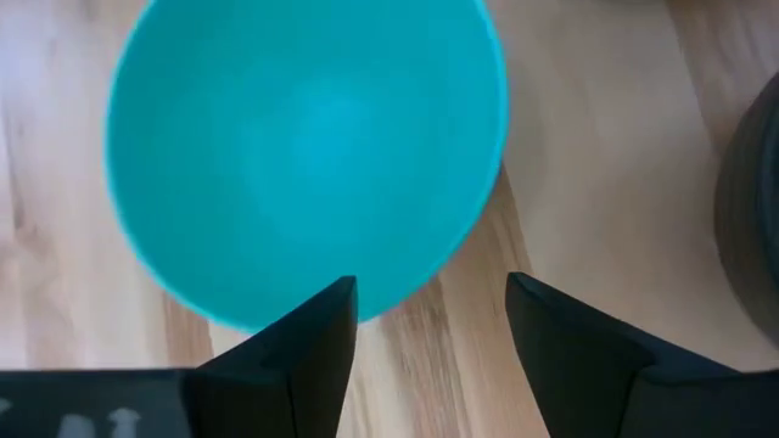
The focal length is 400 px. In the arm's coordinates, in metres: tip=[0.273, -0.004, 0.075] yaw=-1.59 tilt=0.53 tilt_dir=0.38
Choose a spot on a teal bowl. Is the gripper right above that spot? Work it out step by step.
Teal bowl: at (309, 113)
Spot straight below the gripper: (454, 285)
Offset right in the image ≈ -0.070 m
Offset up in the image ≈ 0.088 m
Image right, in the arm's axes = (cos(yaw), sin(yaw)) = (cos(-1.59), sin(-1.59)) = (-0.019, -1.000)
Image up, in the arm's axes = (-sin(yaw), cos(yaw)) = (1.000, -0.019)
Move = offset right · image right + offset up · image up = -0.070 · (-0.019, -1.000) + 0.088 · (1.000, -0.019) = (0.089, 0.068) m
Goal = tip + move = (0.273, -0.004) + (0.089, 0.068) = (0.362, 0.064) m
Length of the move = √(0.089² + 0.068²) = 0.112 m
Lined up (within 0.02 m)? 0.112 ≥ 0.02, so no
